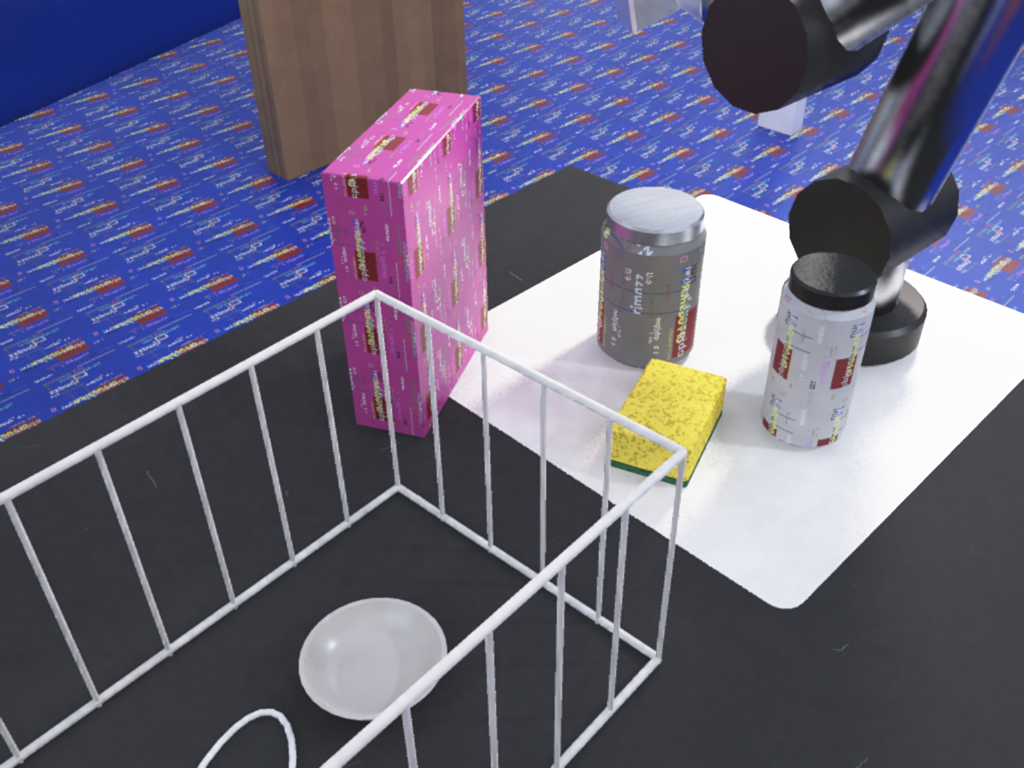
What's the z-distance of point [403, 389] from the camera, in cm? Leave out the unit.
75
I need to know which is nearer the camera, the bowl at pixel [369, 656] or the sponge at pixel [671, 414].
bowl
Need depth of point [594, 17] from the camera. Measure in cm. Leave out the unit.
376
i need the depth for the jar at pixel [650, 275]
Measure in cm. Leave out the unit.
78
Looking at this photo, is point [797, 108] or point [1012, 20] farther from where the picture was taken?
point [797, 108]
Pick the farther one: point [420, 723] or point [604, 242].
point [604, 242]
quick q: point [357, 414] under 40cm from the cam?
No
